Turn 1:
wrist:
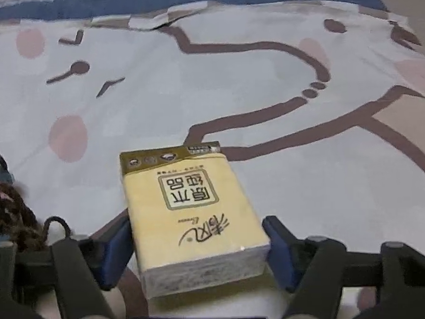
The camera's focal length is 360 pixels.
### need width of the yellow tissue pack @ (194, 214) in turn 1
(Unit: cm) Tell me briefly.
Best guess: 4.4 cm.

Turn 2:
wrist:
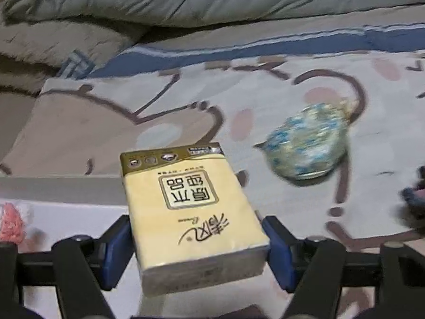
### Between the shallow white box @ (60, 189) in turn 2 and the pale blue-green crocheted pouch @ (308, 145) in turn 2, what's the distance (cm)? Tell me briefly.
Roughly 28.5 cm.

